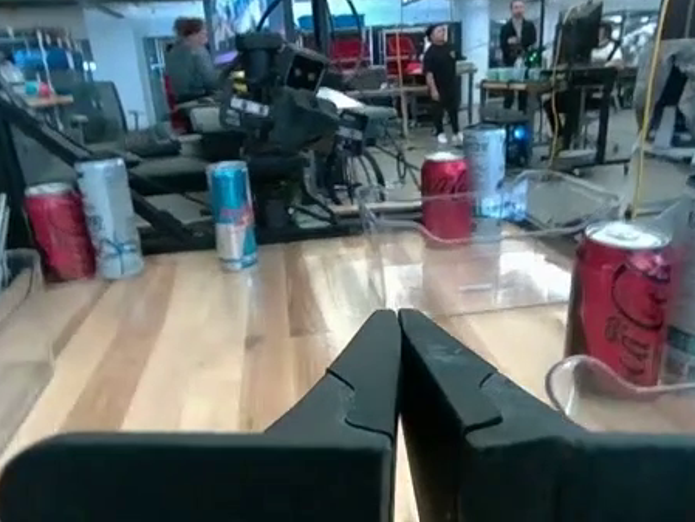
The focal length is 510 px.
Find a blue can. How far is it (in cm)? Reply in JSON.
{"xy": [231, 197], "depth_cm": 62.6}
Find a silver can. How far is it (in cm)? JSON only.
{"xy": [102, 178], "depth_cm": 60.6}
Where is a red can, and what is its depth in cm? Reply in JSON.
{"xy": [623, 268], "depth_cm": 33.2}
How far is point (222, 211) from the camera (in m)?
0.63
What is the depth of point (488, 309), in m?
0.52
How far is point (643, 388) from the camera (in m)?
0.36
